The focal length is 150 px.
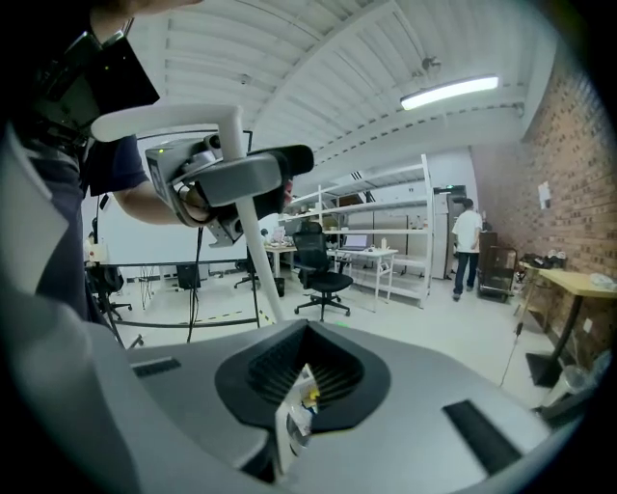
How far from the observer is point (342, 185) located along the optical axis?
2.515 m

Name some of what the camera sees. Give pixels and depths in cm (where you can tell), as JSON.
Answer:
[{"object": "black office chair", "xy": [323, 264], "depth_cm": 189.9}, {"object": "small crumpled clear wrapper", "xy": [301, 417]}]

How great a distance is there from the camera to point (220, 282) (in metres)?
2.824

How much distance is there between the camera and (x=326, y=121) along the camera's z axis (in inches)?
79.98

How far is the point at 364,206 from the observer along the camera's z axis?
7.367 ft

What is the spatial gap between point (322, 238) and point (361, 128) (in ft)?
7.266

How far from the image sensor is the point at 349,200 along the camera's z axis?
15.918 feet

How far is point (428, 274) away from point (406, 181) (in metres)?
1.532

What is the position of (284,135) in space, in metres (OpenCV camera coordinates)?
(-0.424, -2.125, 2.411)

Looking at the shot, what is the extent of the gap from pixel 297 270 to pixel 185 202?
2943mm

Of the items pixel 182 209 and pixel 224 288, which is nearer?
pixel 182 209

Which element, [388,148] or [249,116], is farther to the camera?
[388,148]

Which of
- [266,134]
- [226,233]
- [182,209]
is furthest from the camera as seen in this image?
[266,134]

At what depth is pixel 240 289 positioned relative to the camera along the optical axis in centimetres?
246.8

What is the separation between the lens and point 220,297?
6.855ft

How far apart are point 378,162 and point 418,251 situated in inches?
83.78

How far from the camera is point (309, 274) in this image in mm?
1730

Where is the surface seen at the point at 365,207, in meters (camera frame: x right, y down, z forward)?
(0.986, -0.629, 2.297)
